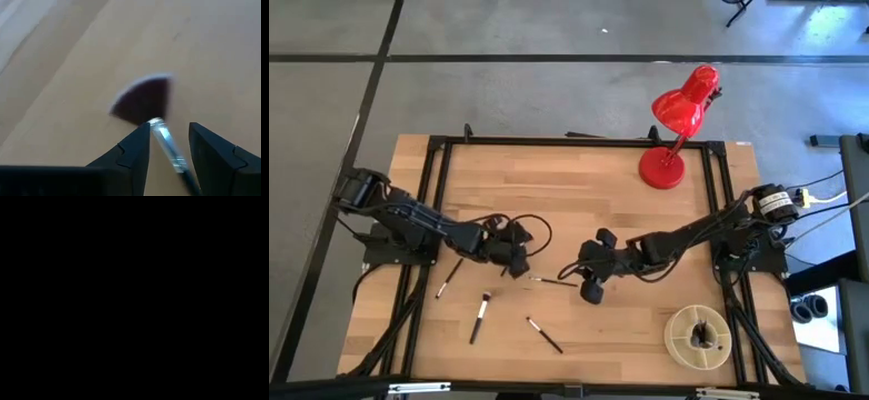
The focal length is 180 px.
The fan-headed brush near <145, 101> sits 143 mm from the camera.
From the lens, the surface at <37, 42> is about 177 mm away.
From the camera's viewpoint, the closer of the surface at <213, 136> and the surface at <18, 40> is the surface at <213, 136>.
